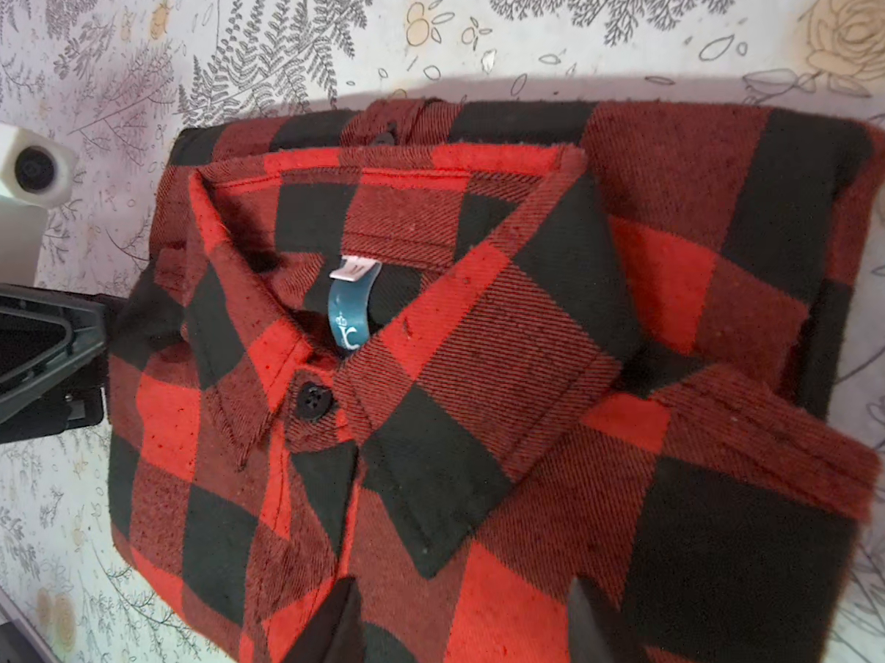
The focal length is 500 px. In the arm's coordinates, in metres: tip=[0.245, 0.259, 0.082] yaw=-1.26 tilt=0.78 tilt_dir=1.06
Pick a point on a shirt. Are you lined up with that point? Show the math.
Shirt: at (558, 426)
Spot straight below the gripper: (528, 557)
Offset right in the picture ≈ 0.009 m
Offset up in the picture ≈ 0.030 m
Picture right, in the arm's axes = (cos(yaw), sin(yaw)) = (cos(-1.26), sin(-1.26)) = (0.306, -0.952)
Picture up, in the arm's axes = (-sin(yaw), cos(yaw)) = (0.952, 0.306)
Move = offset right × picture right + offset up × picture up = 0.009 × (0.306, -0.952) + 0.030 × (0.952, 0.306) = (0.031, 0.001) m
Target = tip + move = (0.245, 0.259) + (0.031, 0.001) = (0.276, 0.260) m
Distance to move = √(0.031² + 0.001²) = 0.031 m
Lined up (within 0.02 m)? 0.031 ≥ 0.02, so no
